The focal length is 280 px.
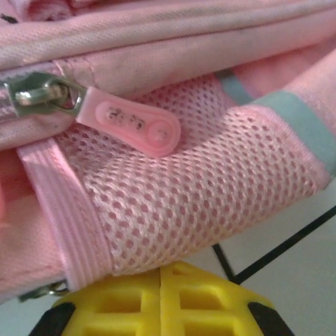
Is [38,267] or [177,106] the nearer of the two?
[38,267]

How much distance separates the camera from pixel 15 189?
0.06 metres

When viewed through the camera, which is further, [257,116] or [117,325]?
[257,116]

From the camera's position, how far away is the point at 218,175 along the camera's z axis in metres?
0.07

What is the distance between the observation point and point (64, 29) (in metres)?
0.06

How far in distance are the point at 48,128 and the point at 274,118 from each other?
0.06m

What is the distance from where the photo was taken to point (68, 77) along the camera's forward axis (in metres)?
0.06

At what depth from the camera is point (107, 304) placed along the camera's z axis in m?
0.07

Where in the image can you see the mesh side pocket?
(194, 189)

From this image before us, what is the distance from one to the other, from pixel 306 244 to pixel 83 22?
5.19 inches

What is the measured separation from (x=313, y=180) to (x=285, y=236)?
0.06 m

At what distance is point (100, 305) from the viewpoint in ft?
0.22

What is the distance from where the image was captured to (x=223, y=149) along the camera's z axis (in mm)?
73

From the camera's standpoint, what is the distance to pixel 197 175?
68 millimetres

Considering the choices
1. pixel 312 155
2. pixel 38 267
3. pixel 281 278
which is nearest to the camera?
pixel 38 267

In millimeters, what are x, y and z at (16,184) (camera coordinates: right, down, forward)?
(-34, 4, 61)

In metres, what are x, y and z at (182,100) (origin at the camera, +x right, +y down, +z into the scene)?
(0.004, -0.019, 0.080)

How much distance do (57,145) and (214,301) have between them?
0.06m
